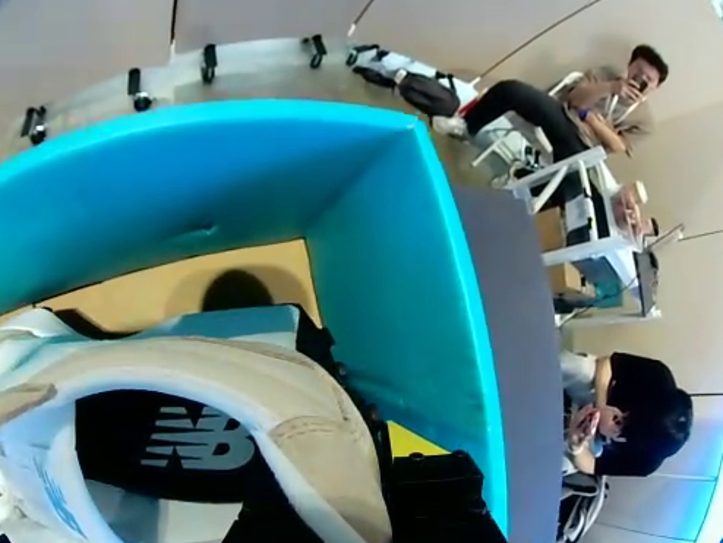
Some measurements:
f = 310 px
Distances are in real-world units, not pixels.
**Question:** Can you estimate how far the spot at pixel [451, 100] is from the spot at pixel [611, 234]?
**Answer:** 113 centimeters

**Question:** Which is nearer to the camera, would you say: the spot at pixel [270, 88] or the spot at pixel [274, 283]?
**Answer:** the spot at pixel [274, 283]

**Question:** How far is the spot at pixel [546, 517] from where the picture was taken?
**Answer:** 30 centimeters

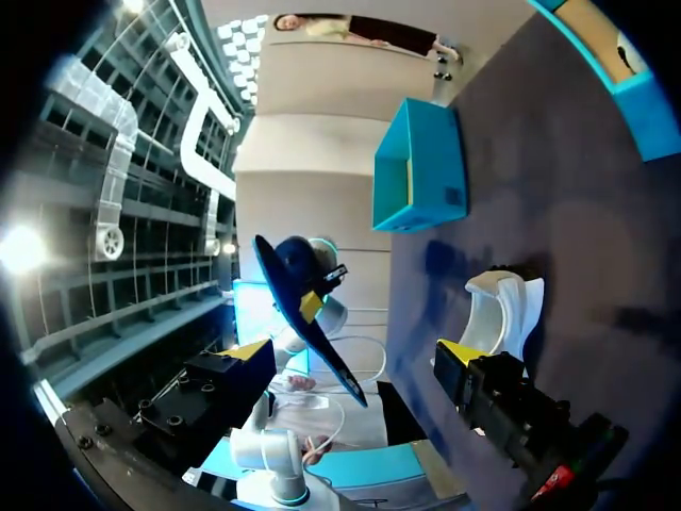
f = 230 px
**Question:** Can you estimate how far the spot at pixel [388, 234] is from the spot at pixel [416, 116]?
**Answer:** 162 centimeters

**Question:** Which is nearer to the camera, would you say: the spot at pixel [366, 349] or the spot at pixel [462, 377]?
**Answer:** the spot at pixel [462, 377]

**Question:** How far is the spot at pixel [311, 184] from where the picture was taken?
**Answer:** 170 centimeters

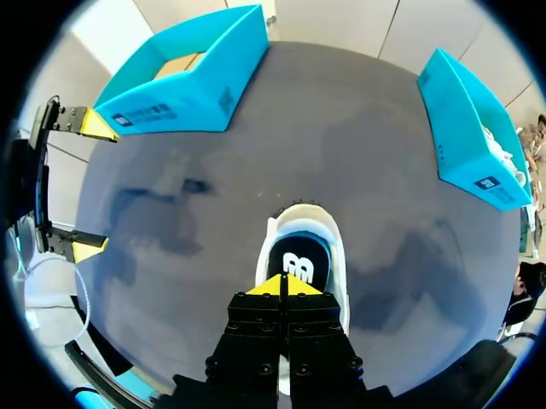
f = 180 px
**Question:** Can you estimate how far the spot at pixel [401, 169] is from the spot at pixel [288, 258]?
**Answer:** 25 centimeters

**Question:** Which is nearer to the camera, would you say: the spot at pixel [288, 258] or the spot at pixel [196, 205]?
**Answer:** the spot at pixel [288, 258]

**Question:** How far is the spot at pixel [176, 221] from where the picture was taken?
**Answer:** 26 centimeters

